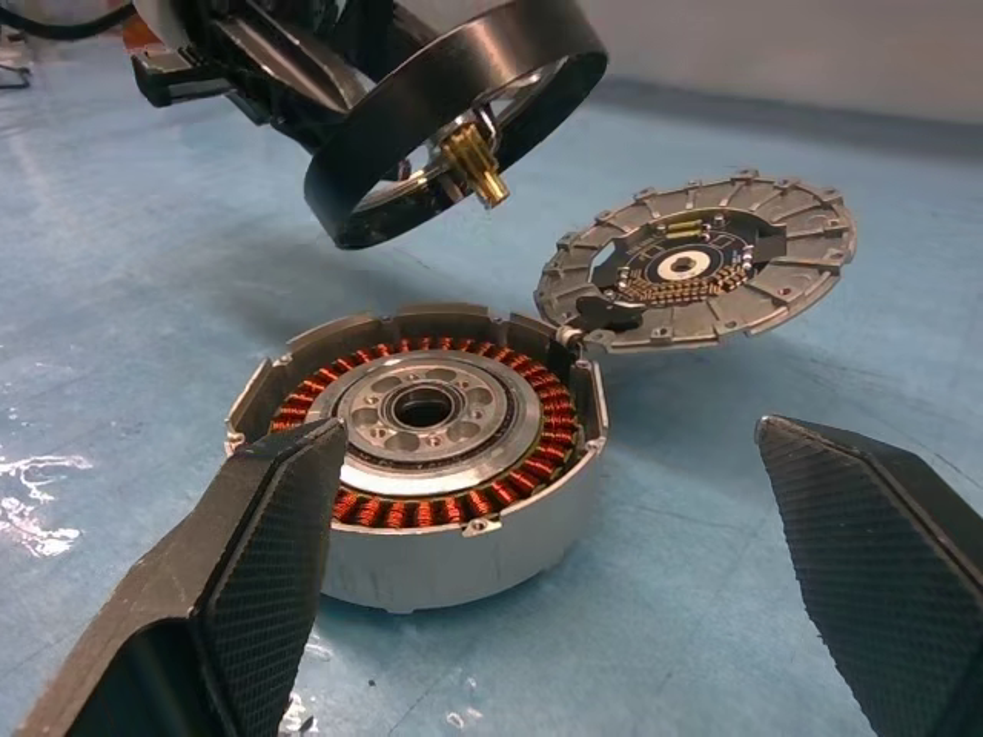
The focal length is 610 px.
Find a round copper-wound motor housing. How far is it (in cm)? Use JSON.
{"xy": [476, 418], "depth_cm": 15.9}
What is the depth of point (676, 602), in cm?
14.3
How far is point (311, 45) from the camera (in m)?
0.17
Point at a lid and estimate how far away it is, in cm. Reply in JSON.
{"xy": [687, 267], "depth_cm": 19.4}
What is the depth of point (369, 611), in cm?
14.3
